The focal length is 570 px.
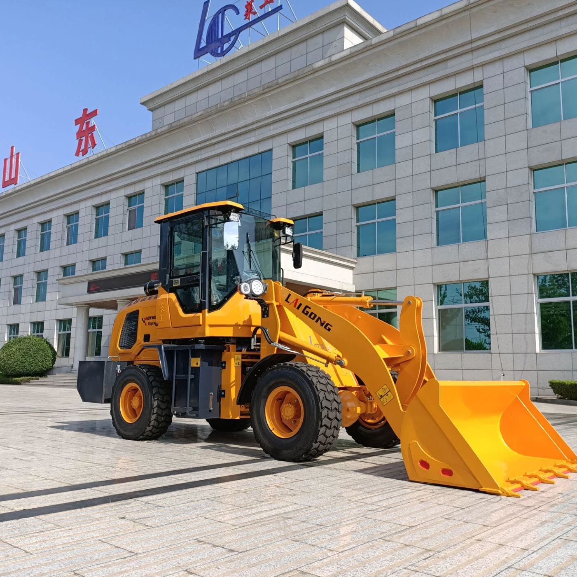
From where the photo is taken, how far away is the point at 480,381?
5.91 metres

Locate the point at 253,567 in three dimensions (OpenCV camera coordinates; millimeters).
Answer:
(-196, 1565, 3207)

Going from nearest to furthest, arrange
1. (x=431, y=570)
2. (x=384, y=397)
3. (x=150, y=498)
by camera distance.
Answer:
(x=431, y=570) → (x=150, y=498) → (x=384, y=397)

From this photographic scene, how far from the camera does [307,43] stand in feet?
89.7

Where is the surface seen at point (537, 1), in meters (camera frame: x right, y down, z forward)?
(8.49, -9.79, 19.52)

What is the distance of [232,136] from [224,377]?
2316 cm

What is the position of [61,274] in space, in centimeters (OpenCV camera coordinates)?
(-1540, -98, 3888)

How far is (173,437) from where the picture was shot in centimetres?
912

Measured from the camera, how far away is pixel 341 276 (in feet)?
74.4

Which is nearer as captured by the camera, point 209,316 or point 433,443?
point 433,443

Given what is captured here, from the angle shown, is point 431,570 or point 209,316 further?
point 209,316

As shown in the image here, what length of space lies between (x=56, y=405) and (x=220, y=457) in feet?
36.0

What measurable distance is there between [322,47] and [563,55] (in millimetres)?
11214

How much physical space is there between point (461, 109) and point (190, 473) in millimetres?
19244

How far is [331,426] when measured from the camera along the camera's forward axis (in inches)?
249

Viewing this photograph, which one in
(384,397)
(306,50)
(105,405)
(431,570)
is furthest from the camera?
(306,50)

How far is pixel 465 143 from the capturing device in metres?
21.1

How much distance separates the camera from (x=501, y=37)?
2029 centimetres

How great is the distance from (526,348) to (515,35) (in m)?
10.9

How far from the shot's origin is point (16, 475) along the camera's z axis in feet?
19.5

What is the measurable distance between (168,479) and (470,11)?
20630mm

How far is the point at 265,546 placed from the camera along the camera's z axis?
11.8 ft

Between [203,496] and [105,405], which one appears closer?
[203,496]
